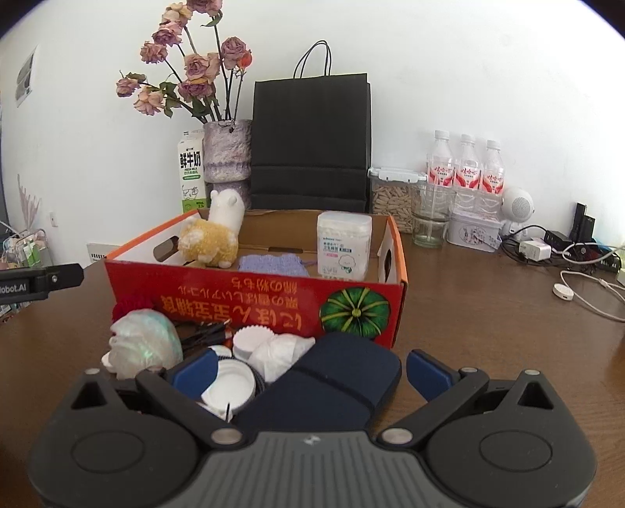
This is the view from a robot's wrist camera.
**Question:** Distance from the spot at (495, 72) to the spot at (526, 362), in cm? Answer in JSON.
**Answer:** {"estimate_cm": 62.8}

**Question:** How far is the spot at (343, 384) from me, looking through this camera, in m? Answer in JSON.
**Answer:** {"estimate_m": 0.180}

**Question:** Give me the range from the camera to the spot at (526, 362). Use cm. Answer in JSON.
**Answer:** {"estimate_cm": 22.5}

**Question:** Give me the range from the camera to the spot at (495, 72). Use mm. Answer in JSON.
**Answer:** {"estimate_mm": 430}

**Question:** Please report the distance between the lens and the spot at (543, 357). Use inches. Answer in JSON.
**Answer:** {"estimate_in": 8.9}

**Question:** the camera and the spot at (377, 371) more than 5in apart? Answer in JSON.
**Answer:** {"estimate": true}

